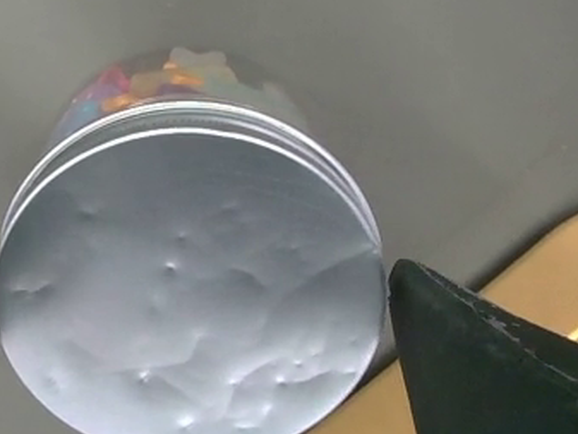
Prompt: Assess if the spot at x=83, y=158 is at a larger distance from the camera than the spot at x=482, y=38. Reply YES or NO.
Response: NO.

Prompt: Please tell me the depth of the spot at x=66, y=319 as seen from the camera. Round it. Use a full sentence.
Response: Measured from the camera, the spot at x=66, y=319 is 0.14 m away.

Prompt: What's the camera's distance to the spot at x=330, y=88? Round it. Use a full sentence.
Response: From the lens, the spot at x=330, y=88 is about 0.20 m away.

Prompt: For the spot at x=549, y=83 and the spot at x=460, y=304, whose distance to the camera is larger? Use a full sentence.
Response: Comparing the spot at x=549, y=83 with the spot at x=460, y=304, the object at greater depth is the spot at x=549, y=83.

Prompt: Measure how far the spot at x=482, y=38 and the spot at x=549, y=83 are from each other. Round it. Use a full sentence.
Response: Between the spot at x=482, y=38 and the spot at x=549, y=83, the distance is 0.03 m.

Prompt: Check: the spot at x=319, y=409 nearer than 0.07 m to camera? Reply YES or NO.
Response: NO.

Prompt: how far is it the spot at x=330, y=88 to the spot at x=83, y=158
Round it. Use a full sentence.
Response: The spot at x=330, y=88 and the spot at x=83, y=158 sit about 0.09 m from each other.

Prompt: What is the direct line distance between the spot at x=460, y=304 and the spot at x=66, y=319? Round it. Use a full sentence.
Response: The 3D distance between the spot at x=460, y=304 and the spot at x=66, y=319 comes to 0.08 m.

